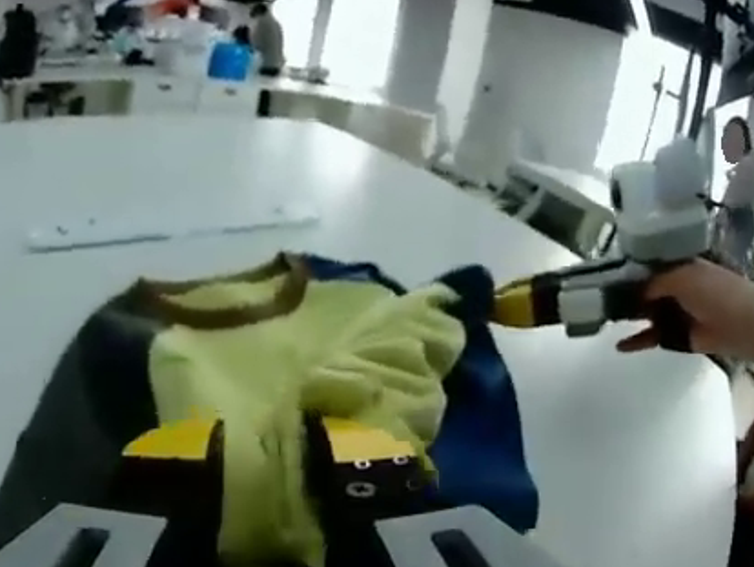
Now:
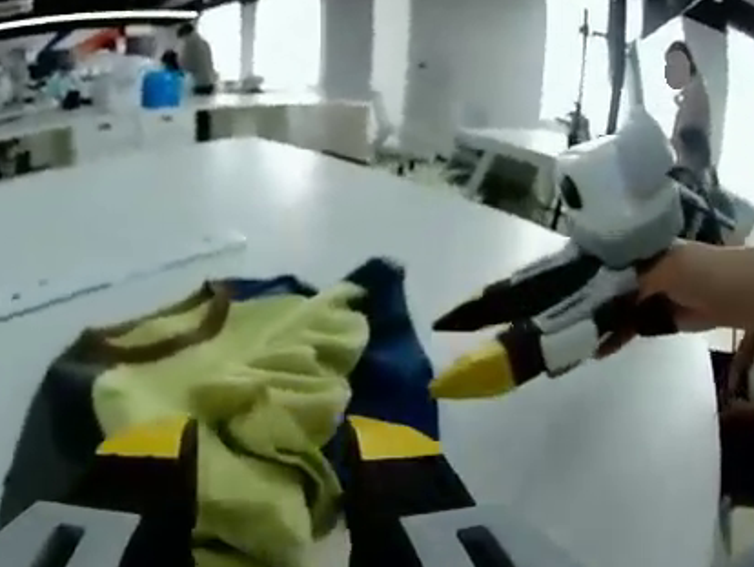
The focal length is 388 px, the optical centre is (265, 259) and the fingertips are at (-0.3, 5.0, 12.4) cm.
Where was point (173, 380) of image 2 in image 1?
[243, 355]
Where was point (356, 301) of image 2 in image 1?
[448, 305]
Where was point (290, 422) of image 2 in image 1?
[401, 423]
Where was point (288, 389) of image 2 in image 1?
[396, 386]
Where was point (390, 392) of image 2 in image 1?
[475, 403]
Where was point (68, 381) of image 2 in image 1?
[115, 334]
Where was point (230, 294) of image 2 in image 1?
[307, 271]
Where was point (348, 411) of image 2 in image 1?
[443, 418]
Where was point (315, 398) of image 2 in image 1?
[424, 400]
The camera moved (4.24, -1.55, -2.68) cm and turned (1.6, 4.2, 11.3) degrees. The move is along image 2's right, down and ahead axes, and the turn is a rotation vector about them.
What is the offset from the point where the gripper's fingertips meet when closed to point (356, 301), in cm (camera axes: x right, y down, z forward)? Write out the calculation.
Match in image 1: (448, 305)
Lens distortion: too large to triangulate
Depth by eye: about 27.7 cm
Right of the camera = (x - centre x) * depth / focal length = (356 - 265) * 27.7 / 388 = 6.5 cm
Down from the camera = (y - centre y) * depth / focal length = (301 - 259) * 27.7 / 388 = 3.0 cm
Offset = (right, down, depth) - fingertips = (6.5, 3.0, 27.7) - (-0.3, 5.0, 12.4) = (6.8, -2.0, 15.3) cm
Between the fingers? no
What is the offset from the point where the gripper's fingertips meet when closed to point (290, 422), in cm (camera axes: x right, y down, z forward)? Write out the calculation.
Match in image 1: (401, 423)
Lens distortion: too large to triangulate
Depth by eye: about 15.7 cm
Right of the camera: about 1.1 cm
Down from the camera: about 7.0 cm
Offset = (right, down, depth) - fingertips = (1.1, 7.0, 15.7) - (-0.3, 5.0, 12.4) = (1.4, 2.0, 3.3) cm
Between the fingers? no
